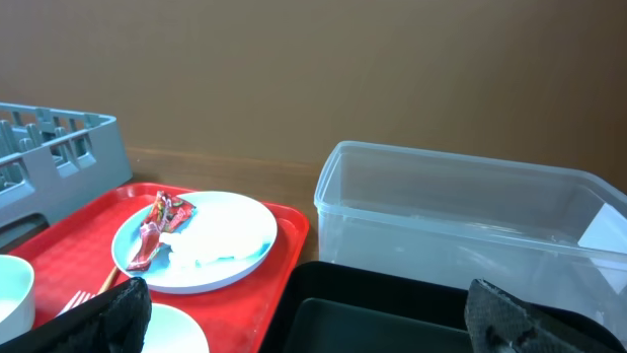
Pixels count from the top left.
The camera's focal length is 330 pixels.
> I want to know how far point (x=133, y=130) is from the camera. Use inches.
25.8 in
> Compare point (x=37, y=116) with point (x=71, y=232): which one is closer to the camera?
point (x=71, y=232)
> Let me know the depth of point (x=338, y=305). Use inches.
12.7 in
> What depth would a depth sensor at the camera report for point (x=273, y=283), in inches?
13.6 in
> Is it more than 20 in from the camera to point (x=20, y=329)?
no
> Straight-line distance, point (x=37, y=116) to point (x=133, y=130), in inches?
6.1 in
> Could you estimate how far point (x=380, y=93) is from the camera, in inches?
22.2 in
